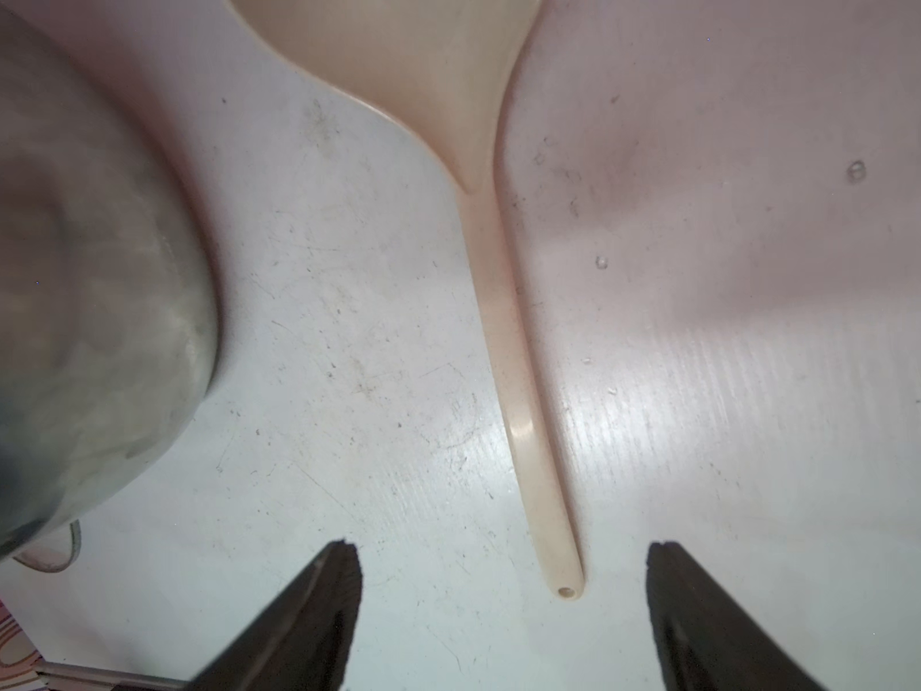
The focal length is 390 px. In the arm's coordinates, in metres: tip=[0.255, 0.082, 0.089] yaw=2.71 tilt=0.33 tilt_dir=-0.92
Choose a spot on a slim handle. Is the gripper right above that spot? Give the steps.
Slim handle: at (516, 390)
Spot straight below the gripper: (569, 405)
Offset right in the picture: about -0.023 m
Offset up in the picture: about 0.008 m
Picture right, in the arm's axes = (cos(yaw), sin(yaw)) = (cos(2.71), sin(2.71)) = (-0.908, 0.418)
Picture up, in the arm's axes = (-sin(yaw), cos(yaw)) = (-0.418, -0.908)
Move = offset right * picture right + offset up * picture up = -0.023 * (-0.908, 0.418) + 0.008 * (-0.418, -0.908) = (0.018, -0.017) m
Goal = tip + move = (0.255, 0.082) + (0.018, -0.017) = (0.273, 0.065) m
Distance to move = sqrt(0.018^2 + (-0.017)^2) = 0.025 m
Lined up (within 0.02 m)? 0.025 >= 0.02, so no
